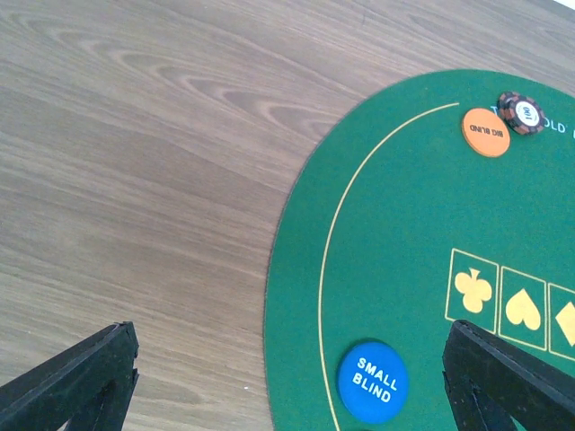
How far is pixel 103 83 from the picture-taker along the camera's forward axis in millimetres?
250

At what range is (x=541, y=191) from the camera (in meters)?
0.314

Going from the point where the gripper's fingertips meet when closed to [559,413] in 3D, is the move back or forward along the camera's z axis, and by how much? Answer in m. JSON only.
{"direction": "back", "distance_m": 0.038}

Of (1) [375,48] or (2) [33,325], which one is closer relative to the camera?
(2) [33,325]

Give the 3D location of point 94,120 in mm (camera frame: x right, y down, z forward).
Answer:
(-132, -68, 240)

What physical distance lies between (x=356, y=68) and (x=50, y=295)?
28.7 cm

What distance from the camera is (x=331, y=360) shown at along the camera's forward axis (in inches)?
8.89

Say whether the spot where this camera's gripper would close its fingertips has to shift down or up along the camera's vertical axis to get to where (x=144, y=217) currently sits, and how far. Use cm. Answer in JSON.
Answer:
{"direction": "up", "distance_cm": 3.5}

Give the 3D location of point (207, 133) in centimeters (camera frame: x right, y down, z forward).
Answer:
(-5.7, -6.3, 25.7)

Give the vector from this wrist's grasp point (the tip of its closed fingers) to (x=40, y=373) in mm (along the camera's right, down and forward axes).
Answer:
(-46, -6, -31)

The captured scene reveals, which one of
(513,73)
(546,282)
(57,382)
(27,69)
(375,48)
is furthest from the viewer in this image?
(513,73)

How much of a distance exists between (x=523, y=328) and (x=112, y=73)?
1.186ft

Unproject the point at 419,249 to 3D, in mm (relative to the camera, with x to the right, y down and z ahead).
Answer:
(101, 23, 266)

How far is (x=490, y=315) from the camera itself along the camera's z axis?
0.263m

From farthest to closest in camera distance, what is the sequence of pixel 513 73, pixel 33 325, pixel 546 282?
pixel 513 73 > pixel 546 282 > pixel 33 325

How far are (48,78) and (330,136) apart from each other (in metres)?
0.206

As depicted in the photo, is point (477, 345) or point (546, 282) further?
point (546, 282)

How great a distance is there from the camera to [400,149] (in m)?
0.291

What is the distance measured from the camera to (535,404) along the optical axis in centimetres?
6.2

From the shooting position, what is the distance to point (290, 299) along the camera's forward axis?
23.2 cm

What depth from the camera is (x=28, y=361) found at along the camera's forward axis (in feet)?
0.625

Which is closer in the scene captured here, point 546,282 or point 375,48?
point 546,282

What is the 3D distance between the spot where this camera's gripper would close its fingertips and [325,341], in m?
0.143

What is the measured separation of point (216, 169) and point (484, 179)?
22.7 cm

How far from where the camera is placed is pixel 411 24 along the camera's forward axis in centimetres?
34.4

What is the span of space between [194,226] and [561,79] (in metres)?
0.411

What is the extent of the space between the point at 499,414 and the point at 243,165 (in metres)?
0.211
